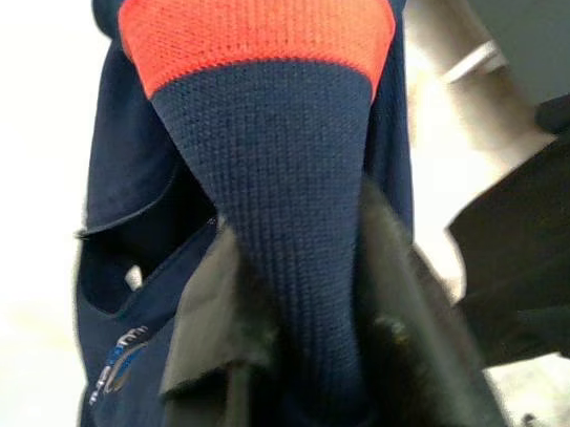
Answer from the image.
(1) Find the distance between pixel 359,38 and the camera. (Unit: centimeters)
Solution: About 6.5 centimeters.
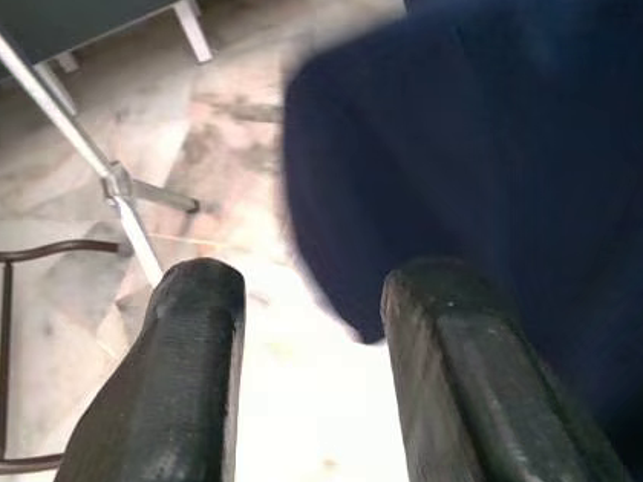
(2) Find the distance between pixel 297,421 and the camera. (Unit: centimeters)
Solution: About 88.0 centimeters.
